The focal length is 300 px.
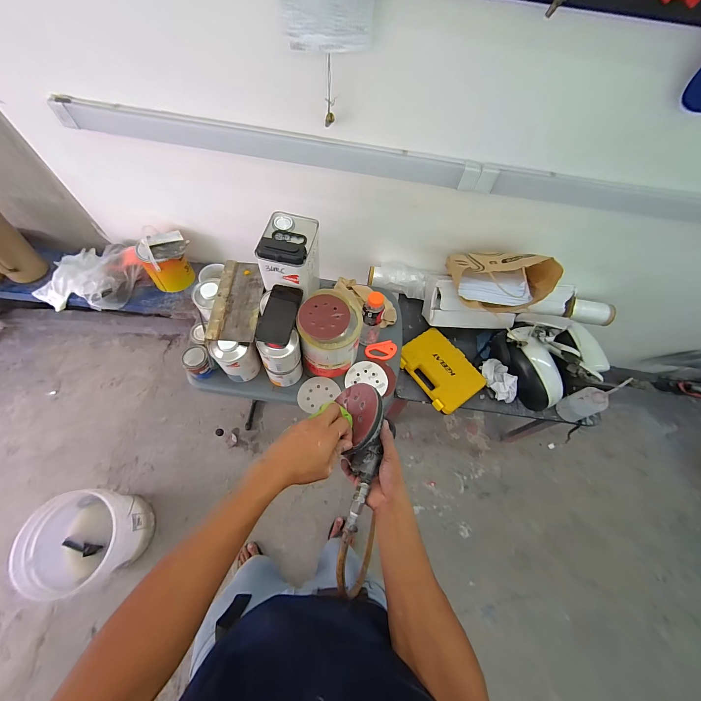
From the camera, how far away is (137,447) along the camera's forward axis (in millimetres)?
1413

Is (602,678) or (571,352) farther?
(602,678)

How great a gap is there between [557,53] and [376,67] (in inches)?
20.48

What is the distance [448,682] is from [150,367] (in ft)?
5.62

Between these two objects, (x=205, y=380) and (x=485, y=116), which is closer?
(x=205, y=380)

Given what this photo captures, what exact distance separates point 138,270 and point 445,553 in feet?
5.82

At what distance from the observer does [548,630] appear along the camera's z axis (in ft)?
4.06

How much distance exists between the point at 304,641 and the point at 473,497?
1.29m

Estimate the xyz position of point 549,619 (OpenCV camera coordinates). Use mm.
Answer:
(819, 1108, 1248)

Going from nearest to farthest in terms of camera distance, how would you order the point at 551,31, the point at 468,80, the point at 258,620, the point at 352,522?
1. the point at 258,620
2. the point at 352,522
3. the point at 551,31
4. the point at 468,80

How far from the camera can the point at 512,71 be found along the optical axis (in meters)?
0.88

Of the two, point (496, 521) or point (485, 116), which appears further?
point (496, 521)

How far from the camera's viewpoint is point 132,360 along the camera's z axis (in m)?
1.59

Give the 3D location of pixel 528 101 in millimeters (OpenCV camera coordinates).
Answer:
(526, -737, 898)

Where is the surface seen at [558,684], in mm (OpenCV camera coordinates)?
(800, 1287, 1169)

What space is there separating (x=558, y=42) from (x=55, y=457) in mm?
2383

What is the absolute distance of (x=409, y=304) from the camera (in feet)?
4.03

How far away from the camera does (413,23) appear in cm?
87.4

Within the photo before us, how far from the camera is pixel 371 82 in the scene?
40.60 inches

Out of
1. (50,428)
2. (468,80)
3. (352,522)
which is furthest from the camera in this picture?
(50,428)

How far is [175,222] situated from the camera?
1.31 meters

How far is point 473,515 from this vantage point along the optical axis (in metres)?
1.39

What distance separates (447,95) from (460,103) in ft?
0.18
